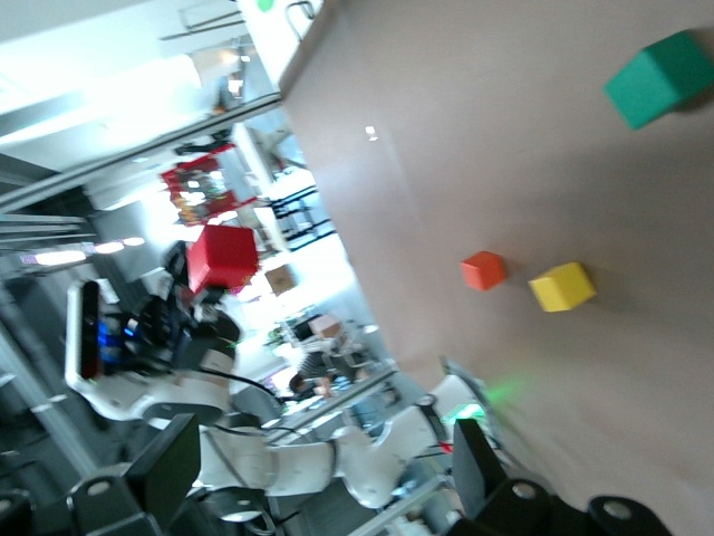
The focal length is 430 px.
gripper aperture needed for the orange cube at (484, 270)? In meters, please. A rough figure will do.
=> The orange cube at (484, 270): about 0.08 meters.
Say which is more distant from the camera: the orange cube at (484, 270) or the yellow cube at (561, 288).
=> That's the orange cube.
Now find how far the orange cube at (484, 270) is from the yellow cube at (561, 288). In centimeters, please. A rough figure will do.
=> Roughly 18 centimeters.
